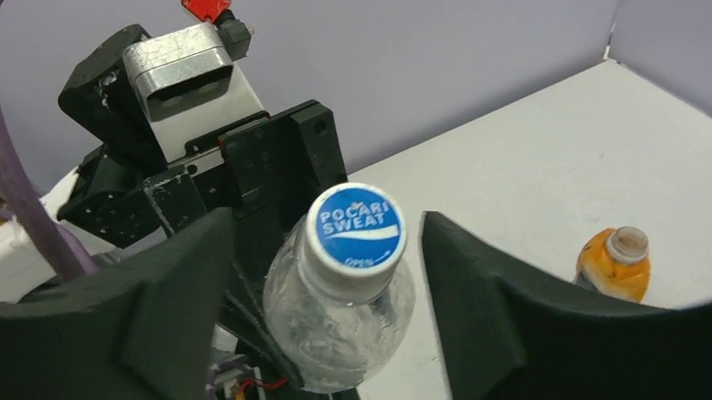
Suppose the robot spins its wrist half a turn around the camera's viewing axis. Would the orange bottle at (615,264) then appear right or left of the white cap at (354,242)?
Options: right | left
left
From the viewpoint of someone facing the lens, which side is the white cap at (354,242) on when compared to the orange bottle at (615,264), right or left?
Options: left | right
right
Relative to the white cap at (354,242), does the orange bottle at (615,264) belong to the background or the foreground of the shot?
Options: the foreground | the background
the background
